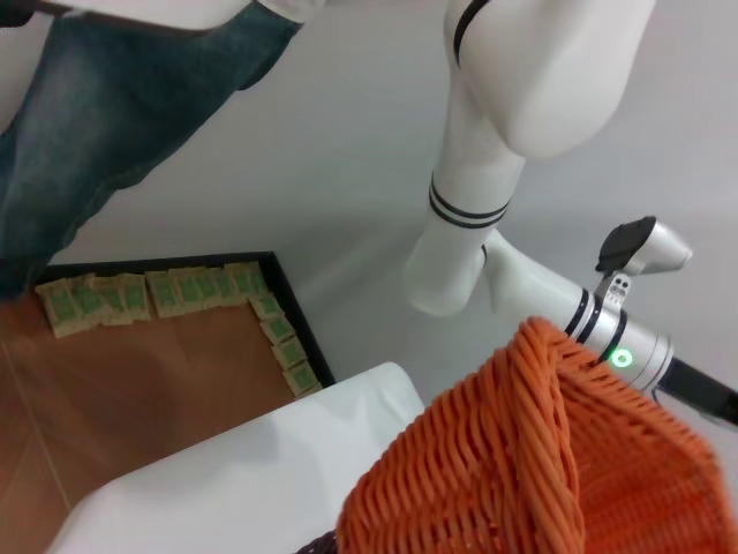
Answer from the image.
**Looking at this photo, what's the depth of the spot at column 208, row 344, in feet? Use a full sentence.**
The camera sees the spot at column 208, row 344 at a depth of 5.0ft.

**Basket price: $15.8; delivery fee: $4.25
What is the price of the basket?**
$15.8

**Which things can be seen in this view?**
Robot arm, woven basket, green-and-tan packets, blue denim-like fabric

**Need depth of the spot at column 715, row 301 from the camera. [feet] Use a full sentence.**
The depth of the spot at column 715, row 301 is 3.5ft.

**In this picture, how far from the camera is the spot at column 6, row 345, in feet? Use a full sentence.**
In camera coordinates, the spot at column 6, row 345 has a depth of 3.9ft.

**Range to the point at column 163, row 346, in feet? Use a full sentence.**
From the viewpoint of this photo, the point at column 163, row 346 is 4.7ft away.

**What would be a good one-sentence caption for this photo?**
A white robot arm and an orange woven basket are seen near a brown surface with a black edge.

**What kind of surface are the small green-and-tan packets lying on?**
A brown surface with a black edge

